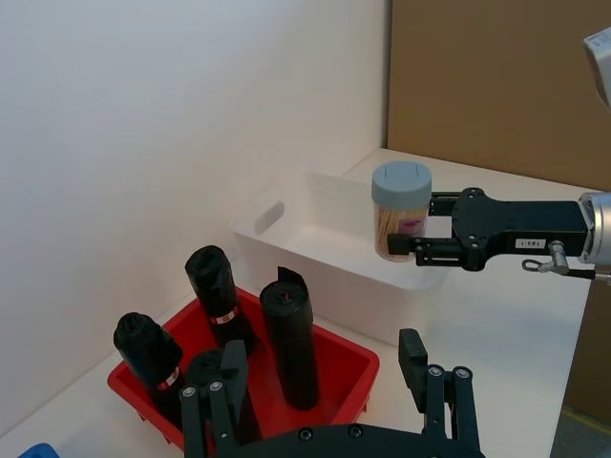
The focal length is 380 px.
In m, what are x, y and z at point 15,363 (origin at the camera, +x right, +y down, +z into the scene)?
(-0.325, 0.156, 0.416)

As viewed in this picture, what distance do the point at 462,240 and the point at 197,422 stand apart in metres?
0.23

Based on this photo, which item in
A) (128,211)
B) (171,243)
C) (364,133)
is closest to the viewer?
(128,211)

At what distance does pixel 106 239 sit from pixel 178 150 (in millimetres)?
147

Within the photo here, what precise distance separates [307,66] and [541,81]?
0.45 metres

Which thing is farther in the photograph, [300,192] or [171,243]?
[300,192]

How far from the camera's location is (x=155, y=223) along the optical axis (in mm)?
510

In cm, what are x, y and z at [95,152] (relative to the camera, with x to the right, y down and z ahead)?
(-23.8, -8.0, 42.1)

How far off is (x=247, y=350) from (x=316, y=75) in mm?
495

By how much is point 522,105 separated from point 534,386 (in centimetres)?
55.9

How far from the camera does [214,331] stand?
43.8 centimetres

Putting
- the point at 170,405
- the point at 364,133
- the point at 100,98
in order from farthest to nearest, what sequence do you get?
the point at 364,133 > the point at 100,98 > the point at 170,405

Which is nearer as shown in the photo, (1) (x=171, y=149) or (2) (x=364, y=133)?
(1) (x=171, y=149)

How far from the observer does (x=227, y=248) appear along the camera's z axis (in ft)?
2.09

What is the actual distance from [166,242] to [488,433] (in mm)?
457

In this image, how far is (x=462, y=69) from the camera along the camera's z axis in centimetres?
78.0

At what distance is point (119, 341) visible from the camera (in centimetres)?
32.3

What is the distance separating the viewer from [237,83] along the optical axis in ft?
1.81

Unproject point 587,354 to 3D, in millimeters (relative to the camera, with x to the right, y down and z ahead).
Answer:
(699, 326, 928)

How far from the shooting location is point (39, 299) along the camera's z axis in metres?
0.42

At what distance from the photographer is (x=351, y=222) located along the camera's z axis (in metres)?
0.65

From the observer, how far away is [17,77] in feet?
1.14

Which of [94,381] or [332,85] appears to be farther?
[332,85]
